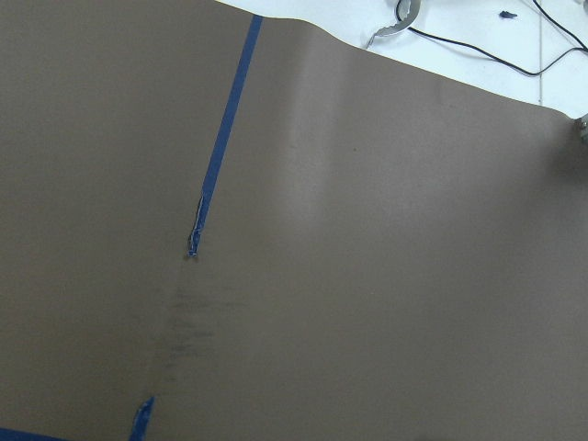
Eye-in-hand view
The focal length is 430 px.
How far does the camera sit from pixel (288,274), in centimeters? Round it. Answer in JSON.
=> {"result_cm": 36}
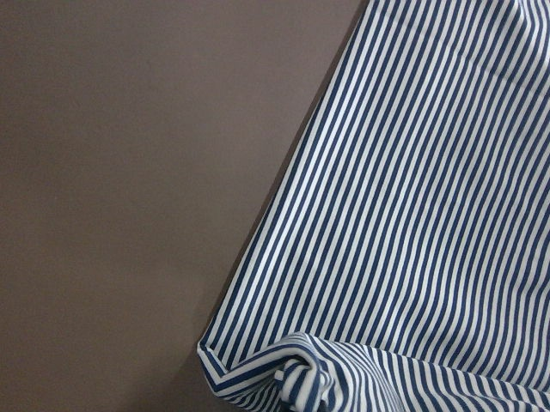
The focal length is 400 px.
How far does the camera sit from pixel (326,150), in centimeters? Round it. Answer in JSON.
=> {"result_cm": 24}
